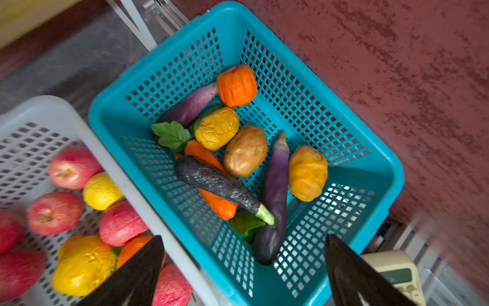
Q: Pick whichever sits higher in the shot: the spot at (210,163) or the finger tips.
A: the spot at (210,163)
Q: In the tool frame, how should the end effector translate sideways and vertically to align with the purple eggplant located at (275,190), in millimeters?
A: right by 55, then down by 88
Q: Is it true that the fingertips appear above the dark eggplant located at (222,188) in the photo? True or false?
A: false
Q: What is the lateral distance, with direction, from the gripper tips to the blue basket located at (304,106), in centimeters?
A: right by 10.5
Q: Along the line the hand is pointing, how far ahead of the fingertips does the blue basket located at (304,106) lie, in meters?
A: 0.216
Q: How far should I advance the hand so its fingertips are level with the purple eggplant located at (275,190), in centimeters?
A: 15.0
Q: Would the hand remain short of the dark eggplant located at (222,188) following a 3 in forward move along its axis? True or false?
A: true
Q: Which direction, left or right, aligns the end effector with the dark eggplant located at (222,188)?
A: left
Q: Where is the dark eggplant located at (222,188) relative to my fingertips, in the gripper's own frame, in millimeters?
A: left by 25, then down by 69, then forward by 133
